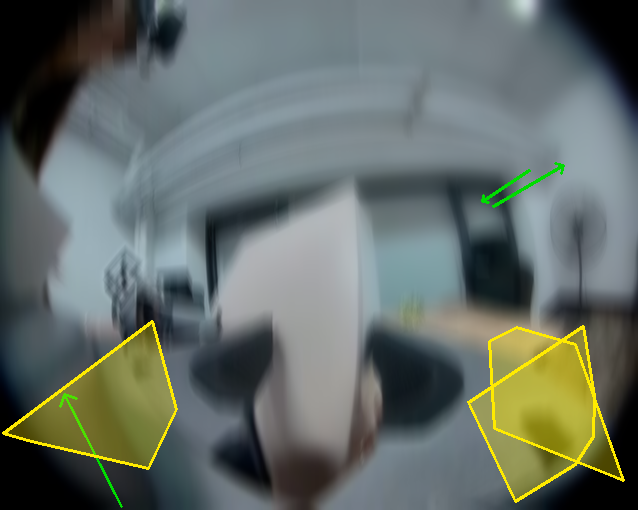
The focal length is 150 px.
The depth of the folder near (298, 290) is 10.8 centimetres.
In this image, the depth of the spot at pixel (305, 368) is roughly 7.5 centimetres.
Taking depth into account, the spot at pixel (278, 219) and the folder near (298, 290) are 130.3 centimetres apart.
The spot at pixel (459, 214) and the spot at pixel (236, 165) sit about 201.0 centimetres from each other.
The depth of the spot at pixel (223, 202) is 120.6 centimetres.
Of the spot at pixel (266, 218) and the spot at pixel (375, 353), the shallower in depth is the spot at pixel (375, 353).
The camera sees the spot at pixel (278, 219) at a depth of 131.9 centimetres.
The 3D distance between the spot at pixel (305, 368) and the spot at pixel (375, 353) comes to 4.3 centimetres.
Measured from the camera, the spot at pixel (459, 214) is 107.8 centimetres away.
